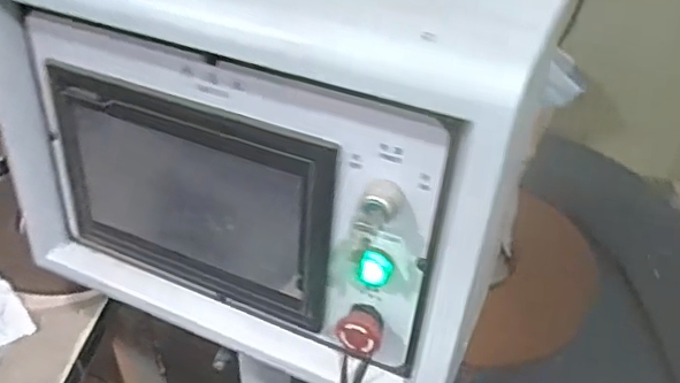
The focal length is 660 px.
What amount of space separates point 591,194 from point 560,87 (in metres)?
0.957

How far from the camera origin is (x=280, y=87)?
471 millimetres

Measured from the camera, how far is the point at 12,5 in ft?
1.697

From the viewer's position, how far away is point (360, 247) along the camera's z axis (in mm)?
460

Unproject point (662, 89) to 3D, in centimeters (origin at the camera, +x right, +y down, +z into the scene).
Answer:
(114.6, -36.5, 239.5)

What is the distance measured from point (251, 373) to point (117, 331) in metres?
0.618

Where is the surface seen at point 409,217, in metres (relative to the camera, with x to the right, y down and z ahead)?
(0.049, 0.019, 0.478)

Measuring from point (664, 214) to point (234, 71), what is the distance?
97.5 cm

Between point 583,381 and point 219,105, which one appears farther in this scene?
point 583,381

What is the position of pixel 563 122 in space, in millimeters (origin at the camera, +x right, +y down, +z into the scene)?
(867, -269, 2602)

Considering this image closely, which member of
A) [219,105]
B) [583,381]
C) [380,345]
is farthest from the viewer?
[583,381]

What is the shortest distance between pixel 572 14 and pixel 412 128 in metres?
2.119

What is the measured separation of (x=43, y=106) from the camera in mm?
585

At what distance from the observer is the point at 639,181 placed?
121.8 cm

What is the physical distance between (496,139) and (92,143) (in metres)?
0.391

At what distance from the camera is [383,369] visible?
0.573 metres

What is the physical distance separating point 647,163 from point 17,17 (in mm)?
2513

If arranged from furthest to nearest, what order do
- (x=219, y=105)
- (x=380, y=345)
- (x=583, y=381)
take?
(x=583, y=381) > (x=380, y=345) > (x=219, y=105)

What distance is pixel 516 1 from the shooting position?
0.446 m

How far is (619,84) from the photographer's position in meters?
2.452

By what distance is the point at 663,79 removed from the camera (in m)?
2.372

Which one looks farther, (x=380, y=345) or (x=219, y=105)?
(x=380, y=345)
